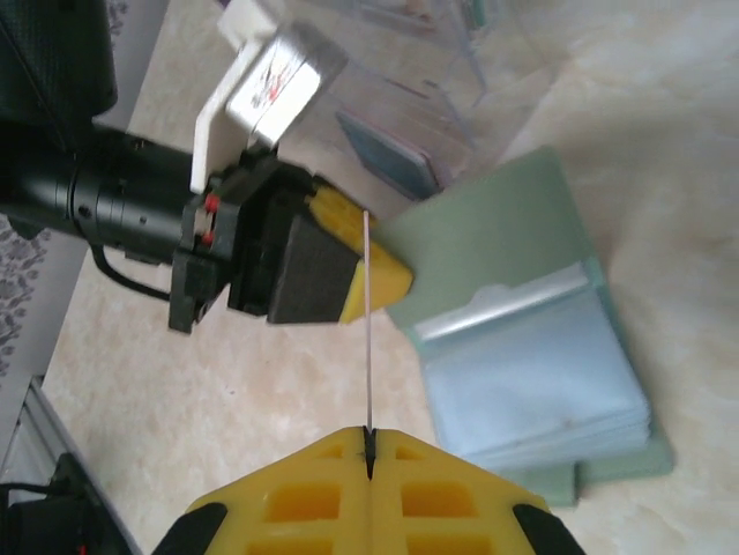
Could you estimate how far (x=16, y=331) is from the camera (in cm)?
66.4

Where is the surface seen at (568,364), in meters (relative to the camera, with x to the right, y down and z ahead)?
(0.089, 0.037, 0.202)

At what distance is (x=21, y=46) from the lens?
158mm

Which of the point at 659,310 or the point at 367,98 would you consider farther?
the point at 367,98

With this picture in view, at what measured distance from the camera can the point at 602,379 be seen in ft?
0.63

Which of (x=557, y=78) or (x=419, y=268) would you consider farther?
(x=557, y=78)

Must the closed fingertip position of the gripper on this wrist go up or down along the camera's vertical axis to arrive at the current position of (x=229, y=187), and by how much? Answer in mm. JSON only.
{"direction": "up", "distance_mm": 73}

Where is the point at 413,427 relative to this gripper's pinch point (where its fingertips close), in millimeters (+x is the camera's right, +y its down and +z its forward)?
(25, 48, 169)

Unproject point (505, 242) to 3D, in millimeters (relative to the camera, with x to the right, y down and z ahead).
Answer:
(62, -18, 208)

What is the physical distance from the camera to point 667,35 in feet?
0.72

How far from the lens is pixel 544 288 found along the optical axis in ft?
0.70

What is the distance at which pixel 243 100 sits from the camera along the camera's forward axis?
17.3 cm

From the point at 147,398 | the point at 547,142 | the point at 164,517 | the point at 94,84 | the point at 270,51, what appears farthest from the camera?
the point at 147,398

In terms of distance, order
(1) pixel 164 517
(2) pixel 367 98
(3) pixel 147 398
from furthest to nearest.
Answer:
(3) pixel 147 398
(1) pixel 164 517
(2) pixel 367 98

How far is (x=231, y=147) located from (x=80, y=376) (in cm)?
52.8

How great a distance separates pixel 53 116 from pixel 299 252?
4.38 inches

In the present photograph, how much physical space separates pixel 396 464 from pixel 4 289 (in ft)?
2.54

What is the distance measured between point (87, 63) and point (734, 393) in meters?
0.28

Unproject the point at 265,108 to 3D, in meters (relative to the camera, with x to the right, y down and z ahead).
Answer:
(-0.040, -0.066, 0.172)

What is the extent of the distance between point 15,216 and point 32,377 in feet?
2.04

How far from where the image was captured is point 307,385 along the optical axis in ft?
1.06

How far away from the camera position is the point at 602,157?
0.747 ft

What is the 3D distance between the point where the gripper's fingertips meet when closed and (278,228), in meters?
0.13

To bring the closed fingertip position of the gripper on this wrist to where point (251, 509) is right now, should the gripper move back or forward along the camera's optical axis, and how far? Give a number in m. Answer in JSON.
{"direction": "back", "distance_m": 0.031}

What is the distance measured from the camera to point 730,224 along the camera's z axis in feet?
0.62

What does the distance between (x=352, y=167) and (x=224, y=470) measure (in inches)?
10.22
